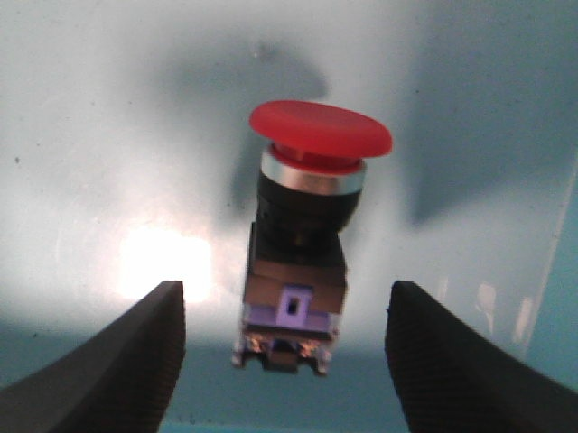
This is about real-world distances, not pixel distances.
Kindly provide the distance between point (51, 271) and point (228, 122).
I'd say 88 millimetres.
Point (526, 260) from point (348, 208), distance?
I get 85 millimetres.
How far is point (51, 271) from where the picture was taken?
About 167 millimetres from the camera.
the depth at point (526, 260)?
Estimated at 163 millimetres.
Measure the straight-line distance from point (190, 95) to point (306, 161).
Straight line: 58 millimetres.
When you look at this photo, can you tell me which of the two, point (243, 49) or point (348, 208), is positioned farther away from the camera that took it?
I think point (243, 49).
Work out how far point (228, 122) is from the camera's viewpoint.
Roughly 151 millimetres from the viewpoint.
Is point (306, 161) nearer to the camera than point (190, 95), or the other way round?
Closer: point (306, 161)
